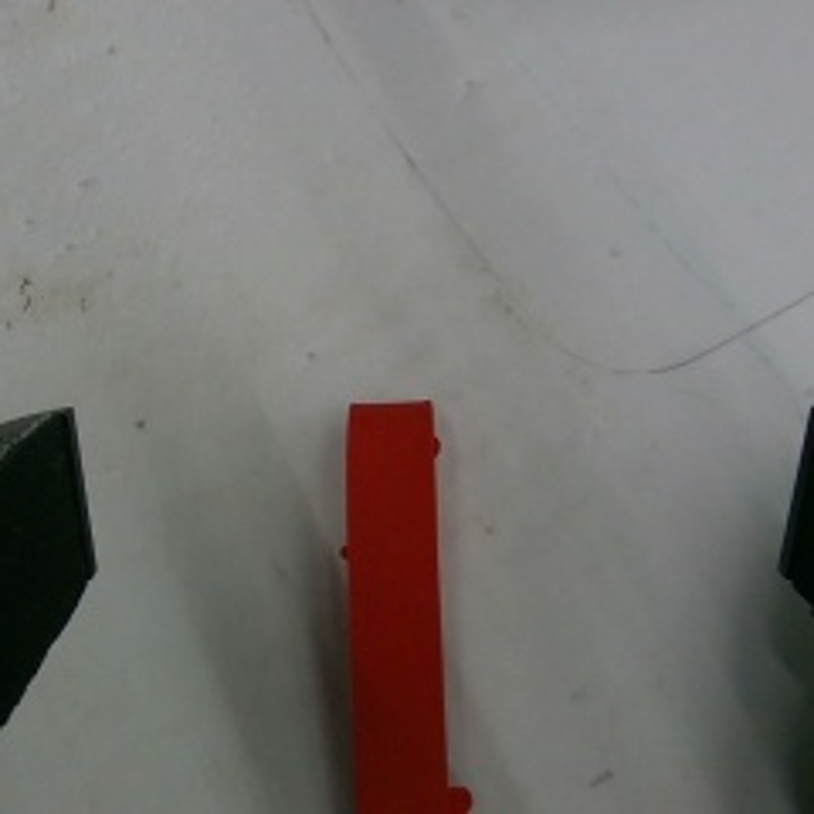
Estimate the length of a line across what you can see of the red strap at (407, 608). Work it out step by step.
True span ~ 1.5 cm
Edge pixels: (352, 611), (440, 607)
Span in the image = sqrt((440 - 352)**2 + (611 - 607)**2) = 88 px
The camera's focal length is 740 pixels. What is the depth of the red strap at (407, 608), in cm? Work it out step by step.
Distance = focal length * true span / span in the image = 740 * 1.5 / 88 = 12.6 cm
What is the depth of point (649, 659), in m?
0.139
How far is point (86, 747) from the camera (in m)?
0.137
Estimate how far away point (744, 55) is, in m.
0.174
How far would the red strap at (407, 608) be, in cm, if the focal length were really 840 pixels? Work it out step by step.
Distance = focal length * true span / span in the image = 840 * 1.5 / 88 = 14.3 cm
